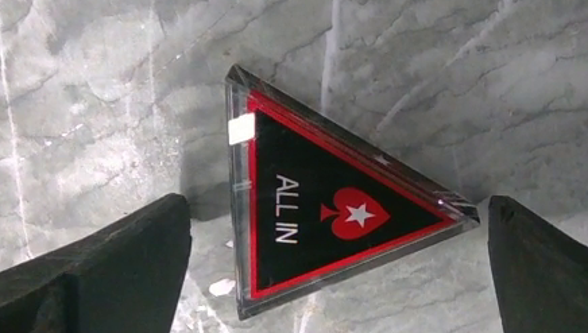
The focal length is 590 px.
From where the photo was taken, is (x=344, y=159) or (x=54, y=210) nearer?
(x=344, y=159)

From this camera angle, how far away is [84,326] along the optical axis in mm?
97

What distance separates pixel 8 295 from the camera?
0.282ft

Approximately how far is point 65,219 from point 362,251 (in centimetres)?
8.0

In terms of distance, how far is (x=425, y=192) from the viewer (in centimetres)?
14.3

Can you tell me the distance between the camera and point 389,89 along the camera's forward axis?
136 millimetres

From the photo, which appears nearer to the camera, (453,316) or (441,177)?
(441,177)

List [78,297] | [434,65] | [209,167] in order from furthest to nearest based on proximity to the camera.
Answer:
1. [209,167]
2. [434,65]
3. [78,297]

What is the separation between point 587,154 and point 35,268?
0.399ft

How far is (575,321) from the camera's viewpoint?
84mm

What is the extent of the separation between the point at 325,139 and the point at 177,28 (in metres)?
0.04

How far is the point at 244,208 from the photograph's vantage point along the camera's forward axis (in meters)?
0.15

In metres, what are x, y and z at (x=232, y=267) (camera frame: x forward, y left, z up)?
(0.167, 0.016, -0.028)

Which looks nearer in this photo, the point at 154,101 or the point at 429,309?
the point at 154,101

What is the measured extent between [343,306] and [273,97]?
68mm

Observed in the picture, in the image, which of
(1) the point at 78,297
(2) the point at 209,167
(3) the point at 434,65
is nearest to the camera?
(1) the point at 78,297

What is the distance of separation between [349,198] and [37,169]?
81 mm

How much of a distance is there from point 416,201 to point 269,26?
0.06m

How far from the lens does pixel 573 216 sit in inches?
5.78

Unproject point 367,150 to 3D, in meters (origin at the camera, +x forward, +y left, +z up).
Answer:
(0.141, -0.018, 0.004)

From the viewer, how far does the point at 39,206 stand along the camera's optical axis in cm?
16.3

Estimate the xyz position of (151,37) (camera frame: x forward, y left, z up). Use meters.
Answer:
(0.136, 0.032, 0.030)

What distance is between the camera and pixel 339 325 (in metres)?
0.17
